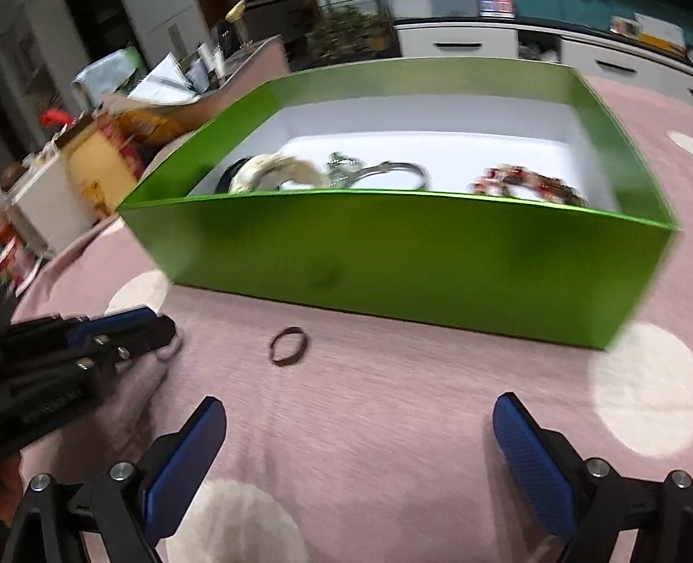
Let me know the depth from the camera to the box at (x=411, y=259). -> 123 mm
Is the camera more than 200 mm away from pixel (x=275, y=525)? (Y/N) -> N
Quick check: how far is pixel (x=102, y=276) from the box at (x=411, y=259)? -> 298 mm
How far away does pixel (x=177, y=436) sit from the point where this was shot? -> 82 mm
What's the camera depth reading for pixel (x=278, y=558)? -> 98 mm
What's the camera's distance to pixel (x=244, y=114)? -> 267 mm
